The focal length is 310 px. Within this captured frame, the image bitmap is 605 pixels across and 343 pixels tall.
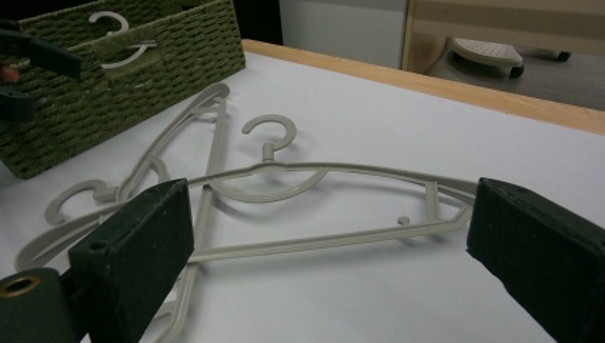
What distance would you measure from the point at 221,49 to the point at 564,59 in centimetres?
203.2

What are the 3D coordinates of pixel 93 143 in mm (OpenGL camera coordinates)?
(-281, 37, -415)

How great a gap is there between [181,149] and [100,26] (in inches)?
15.20

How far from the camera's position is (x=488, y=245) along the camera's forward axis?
0.285 feet

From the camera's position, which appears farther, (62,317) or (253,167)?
(253,167)

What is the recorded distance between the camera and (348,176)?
33.1cm

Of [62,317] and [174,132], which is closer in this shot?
[62,317]

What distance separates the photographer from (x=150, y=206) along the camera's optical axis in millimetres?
73

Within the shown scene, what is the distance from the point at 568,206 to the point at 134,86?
0.52m

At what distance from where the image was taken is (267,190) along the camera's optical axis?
325 millimetres

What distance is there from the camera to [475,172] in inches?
12.50

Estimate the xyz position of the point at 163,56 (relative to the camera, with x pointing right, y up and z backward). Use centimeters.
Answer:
(-20.3, 16.8, -45.1)

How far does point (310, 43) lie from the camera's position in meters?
1.75

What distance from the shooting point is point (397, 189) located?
0.31 metres

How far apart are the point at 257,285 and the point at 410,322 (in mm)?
116

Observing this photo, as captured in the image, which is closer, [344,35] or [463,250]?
[463,250]

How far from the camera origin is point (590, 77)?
1556mm
